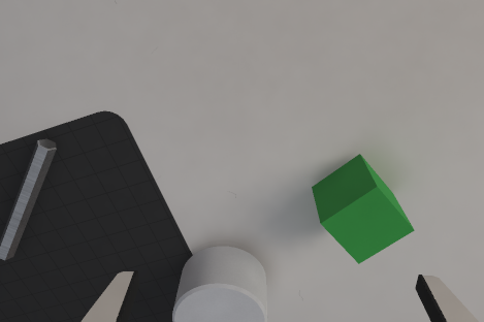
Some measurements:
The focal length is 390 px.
the cylinder seen at (221, 300) vertical misalignment, end effector frame ... 63 mm down
the cube seen at (359, 210) side-to-side offset relative to the gripper ... 39 mm to the right
lateral gap from the gripper to the cylinder seen at (221, 300) ... 23 mm to the left
end effector lateral offset to the driver bit seen at (26, 198) ... 122 mm to the left
claw alignment to the point at (441, 53) ... 76 mm to the right and 54 mm up
remaining TCP advance to the cylinder seen at (221, 300) ... 47 mm
